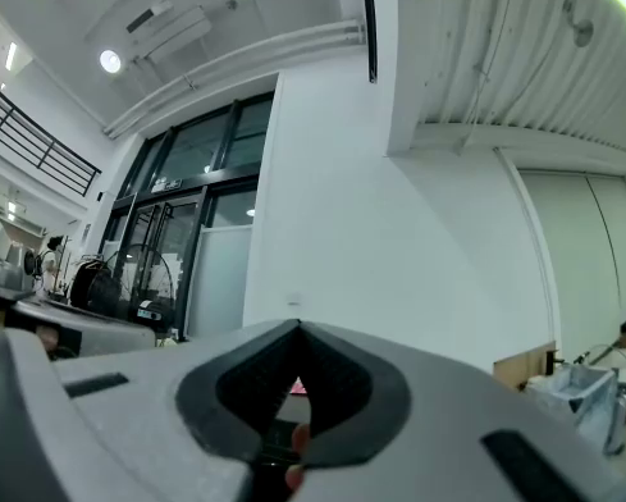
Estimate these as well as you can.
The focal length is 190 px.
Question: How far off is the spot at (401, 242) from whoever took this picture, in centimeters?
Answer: roughly 128.3 centimeters

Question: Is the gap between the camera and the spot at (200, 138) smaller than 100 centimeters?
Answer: no

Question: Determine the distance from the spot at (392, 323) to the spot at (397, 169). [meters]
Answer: roughly 1.166 meters

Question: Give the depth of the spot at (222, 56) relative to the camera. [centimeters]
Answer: roughly 201.8 centimeters

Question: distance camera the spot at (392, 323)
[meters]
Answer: roughly 1.168 meters

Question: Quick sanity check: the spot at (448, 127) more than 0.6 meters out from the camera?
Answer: yes

